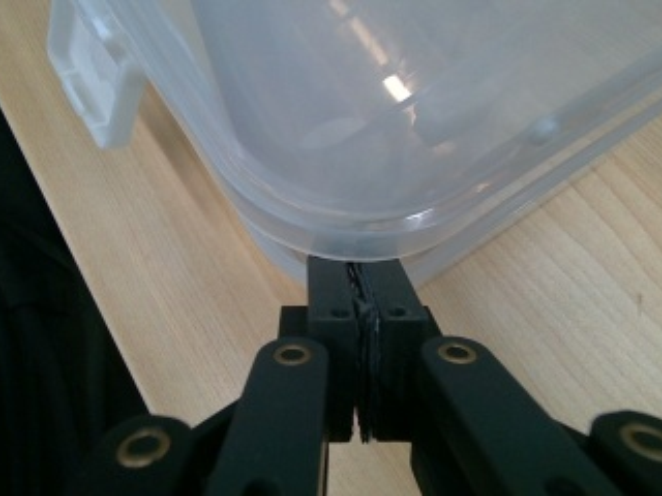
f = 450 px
- Where in the image can you see a white latch?
- column 96, row 77
- I need to know which of the spot at column 9, row 145 and the spot at column 154, row 228 is farther from the camera.
- the spot at column 9, row 145
